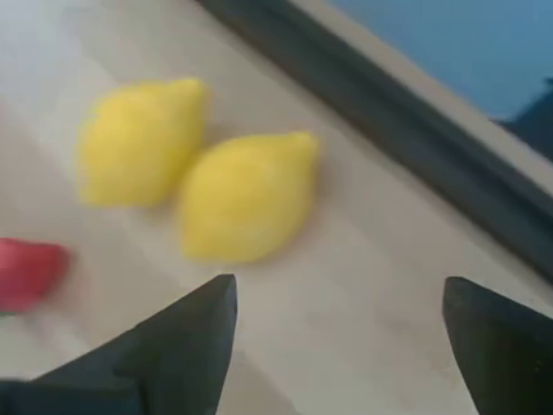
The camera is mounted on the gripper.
Distance between end-effector fingertips and the red strawberry at (4,273) (centimetres)? -> 14.5
